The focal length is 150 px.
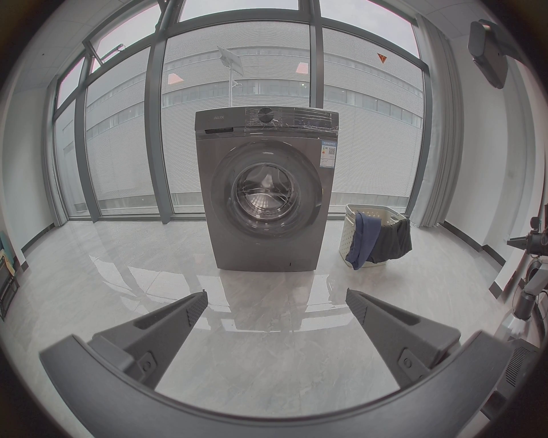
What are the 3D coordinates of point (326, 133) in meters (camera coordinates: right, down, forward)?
(0.209, -0.339, 0.518)

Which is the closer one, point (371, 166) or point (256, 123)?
point (256, 123)

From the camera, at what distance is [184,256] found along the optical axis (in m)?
0.941

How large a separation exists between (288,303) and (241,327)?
25.0cm

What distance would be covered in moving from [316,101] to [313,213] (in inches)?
37.76

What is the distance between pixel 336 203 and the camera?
1.517m

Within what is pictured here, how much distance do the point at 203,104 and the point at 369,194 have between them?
1.909 m

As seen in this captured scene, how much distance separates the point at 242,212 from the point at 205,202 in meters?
0.182

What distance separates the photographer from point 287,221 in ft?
2.290

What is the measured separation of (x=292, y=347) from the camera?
0.467 meters

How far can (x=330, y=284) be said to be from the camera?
76.0 cm

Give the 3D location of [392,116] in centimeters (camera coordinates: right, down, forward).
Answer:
(125.2, -108.5, 110.8)

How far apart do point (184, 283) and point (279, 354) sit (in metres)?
0.622

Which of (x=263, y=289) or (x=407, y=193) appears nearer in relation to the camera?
(x=263, y=289)

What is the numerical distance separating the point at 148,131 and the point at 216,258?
4.260 ft

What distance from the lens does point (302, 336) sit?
50.9 centimetres

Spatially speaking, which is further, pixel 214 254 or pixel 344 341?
pixel 214 254

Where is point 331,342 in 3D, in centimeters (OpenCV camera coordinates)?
(23.5, 50.5, 47.0)

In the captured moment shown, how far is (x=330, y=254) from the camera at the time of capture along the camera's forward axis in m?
1.006

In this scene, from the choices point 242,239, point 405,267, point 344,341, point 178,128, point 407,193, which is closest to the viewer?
point 344,341

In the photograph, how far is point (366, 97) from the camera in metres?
1.042

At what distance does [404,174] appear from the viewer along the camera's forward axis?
139.2cm

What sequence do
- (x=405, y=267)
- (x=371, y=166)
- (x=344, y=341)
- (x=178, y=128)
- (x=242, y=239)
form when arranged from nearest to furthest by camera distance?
1. (x=344, y=341)
2. (x=242, y=239)
3. (x=405, y=267)
4. (x=178, y=128)
5. (x=371, y=166)
